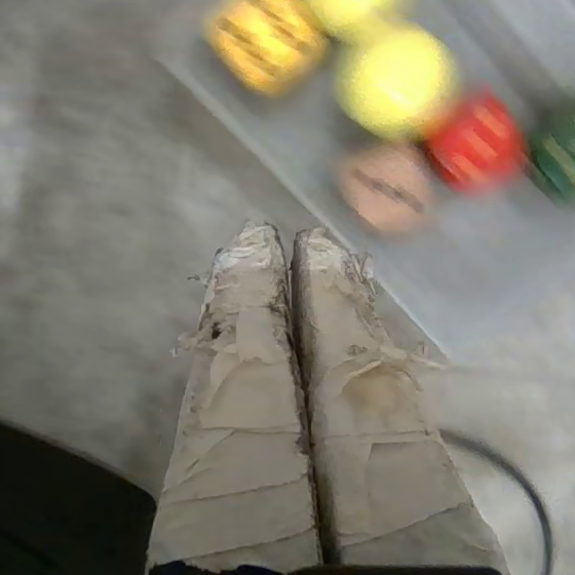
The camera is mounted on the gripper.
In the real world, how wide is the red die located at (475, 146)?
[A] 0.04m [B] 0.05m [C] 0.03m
[B]

